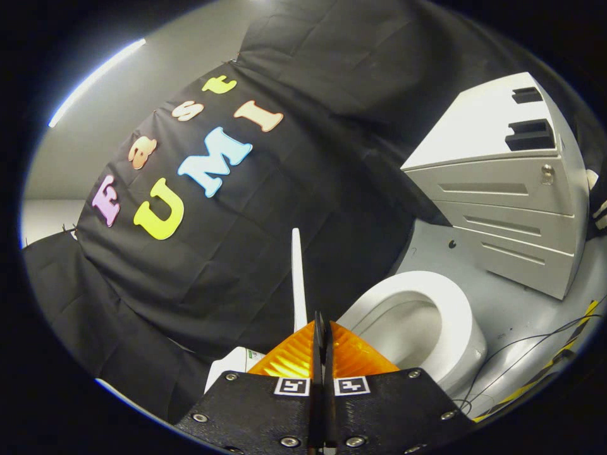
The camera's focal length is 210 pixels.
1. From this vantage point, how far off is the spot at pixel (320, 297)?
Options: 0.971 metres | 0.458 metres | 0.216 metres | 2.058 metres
0.971 metres
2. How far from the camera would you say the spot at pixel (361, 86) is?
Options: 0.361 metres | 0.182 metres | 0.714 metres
0.714 metres
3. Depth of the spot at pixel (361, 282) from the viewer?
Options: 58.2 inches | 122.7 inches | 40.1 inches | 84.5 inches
40.1 inches
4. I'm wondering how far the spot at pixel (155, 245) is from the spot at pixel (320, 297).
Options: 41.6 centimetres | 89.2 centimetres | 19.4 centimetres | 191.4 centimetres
89.2 centimetres
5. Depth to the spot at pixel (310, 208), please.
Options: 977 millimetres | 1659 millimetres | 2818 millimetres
977 millimetres
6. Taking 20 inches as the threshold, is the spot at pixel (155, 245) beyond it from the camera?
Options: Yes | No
Yes
